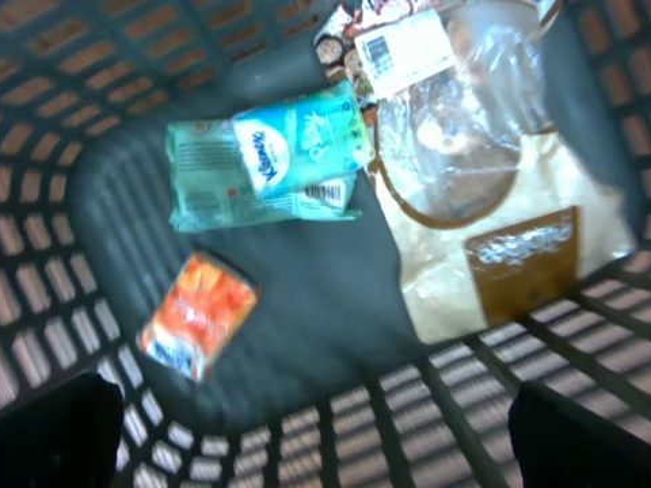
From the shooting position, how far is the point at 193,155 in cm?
27.4

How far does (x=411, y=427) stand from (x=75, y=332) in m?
0.204

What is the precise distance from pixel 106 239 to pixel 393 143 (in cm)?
21.0

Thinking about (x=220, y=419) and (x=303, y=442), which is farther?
(x=220, y=419)

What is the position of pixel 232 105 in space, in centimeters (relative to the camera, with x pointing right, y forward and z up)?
(-6.4, 30.0, 9.5)

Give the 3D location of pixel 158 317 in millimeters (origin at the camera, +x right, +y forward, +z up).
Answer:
(-110, 284, -48)

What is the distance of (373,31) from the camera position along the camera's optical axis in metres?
0.267

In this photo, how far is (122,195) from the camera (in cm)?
30.7

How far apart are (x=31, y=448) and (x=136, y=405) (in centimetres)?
23.9

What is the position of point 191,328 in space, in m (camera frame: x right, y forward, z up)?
(-0.088, 0.285, -0.056)

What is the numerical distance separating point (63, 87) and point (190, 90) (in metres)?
0.081

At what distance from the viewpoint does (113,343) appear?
286 mm

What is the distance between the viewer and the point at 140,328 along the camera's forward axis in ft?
1.020

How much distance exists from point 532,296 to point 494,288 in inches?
1.08

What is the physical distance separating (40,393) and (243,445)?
0.133 m

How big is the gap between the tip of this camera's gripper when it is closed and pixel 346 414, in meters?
0.200

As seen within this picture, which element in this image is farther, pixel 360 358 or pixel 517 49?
pixel 360 358

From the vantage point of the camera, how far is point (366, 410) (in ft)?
0.901

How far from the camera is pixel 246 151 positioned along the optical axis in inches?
10.03

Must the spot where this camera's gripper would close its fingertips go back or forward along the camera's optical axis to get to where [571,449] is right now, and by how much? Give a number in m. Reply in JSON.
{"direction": "back", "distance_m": 0.019}

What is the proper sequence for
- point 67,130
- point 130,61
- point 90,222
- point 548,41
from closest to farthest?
point 130,61 → point 67,130 → point 548,41 → point 90,222

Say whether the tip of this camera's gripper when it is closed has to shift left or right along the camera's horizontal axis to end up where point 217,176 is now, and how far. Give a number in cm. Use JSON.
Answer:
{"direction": "left", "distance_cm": 6.5}

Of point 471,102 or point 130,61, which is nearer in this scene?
point 130,61

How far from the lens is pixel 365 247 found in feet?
1.016

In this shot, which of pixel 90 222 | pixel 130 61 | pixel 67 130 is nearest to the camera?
pixel 130 61

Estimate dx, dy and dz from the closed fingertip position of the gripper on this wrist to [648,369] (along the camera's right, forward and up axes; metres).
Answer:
(0.152, 0.109, -0.023)

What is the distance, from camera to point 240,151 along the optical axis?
256 mm
